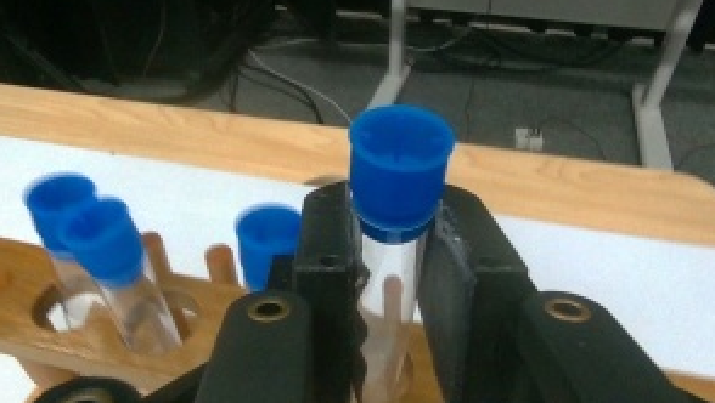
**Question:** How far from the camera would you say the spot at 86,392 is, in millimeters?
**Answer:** about 57 millimeters

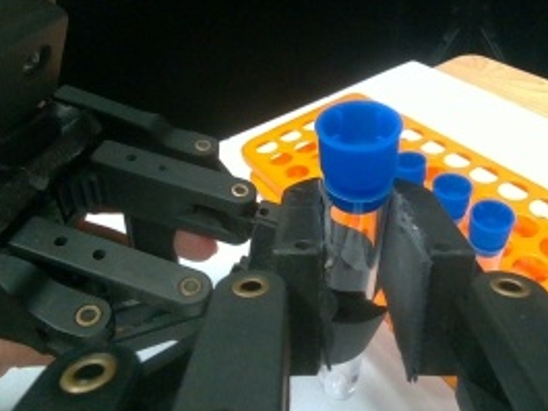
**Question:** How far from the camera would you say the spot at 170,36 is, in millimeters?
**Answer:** about 964 millimeters

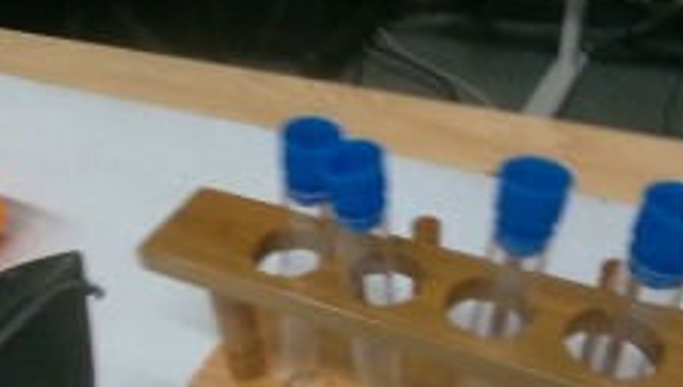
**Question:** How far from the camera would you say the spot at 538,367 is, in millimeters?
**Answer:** about 155 millimeters

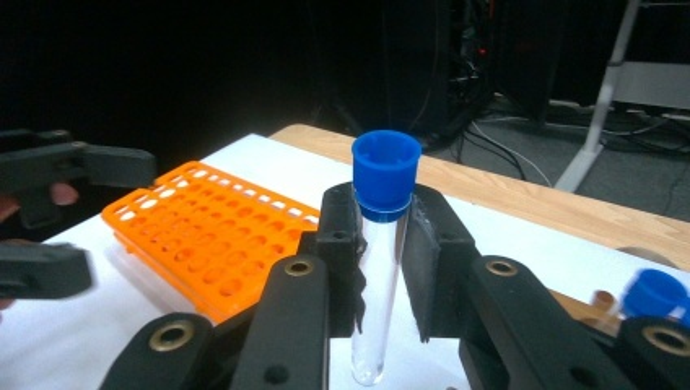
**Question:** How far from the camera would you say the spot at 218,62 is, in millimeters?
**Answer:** about 1234 millimeters

